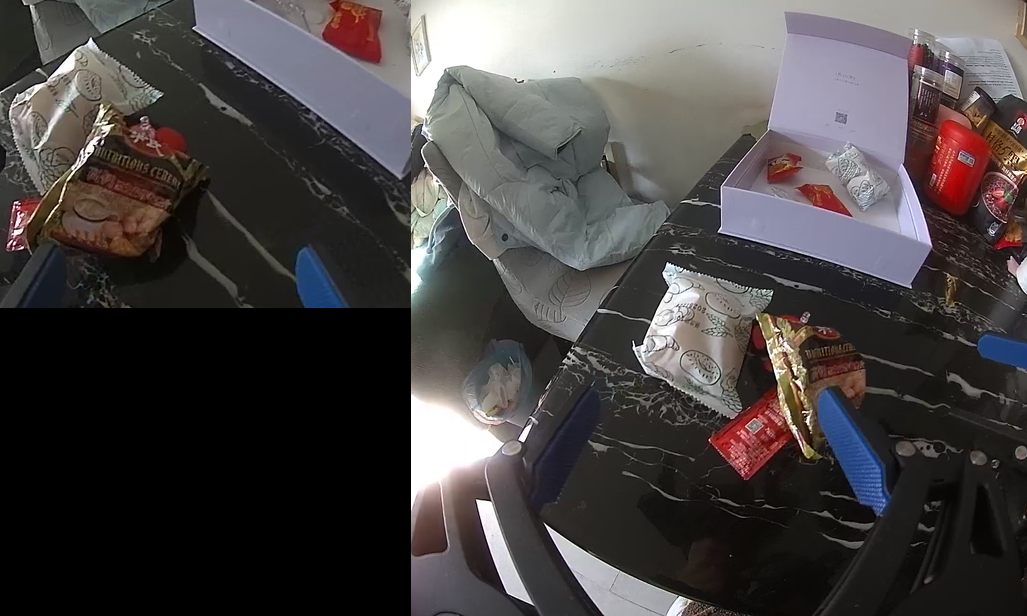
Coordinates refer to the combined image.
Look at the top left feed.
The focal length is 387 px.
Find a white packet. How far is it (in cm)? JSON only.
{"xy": [71, 101], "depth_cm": 24.4}
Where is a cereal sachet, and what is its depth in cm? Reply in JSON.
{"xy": [122, 202], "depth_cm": 19.9}
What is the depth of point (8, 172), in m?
0.267
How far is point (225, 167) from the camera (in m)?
0.247
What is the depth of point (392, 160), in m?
0.221
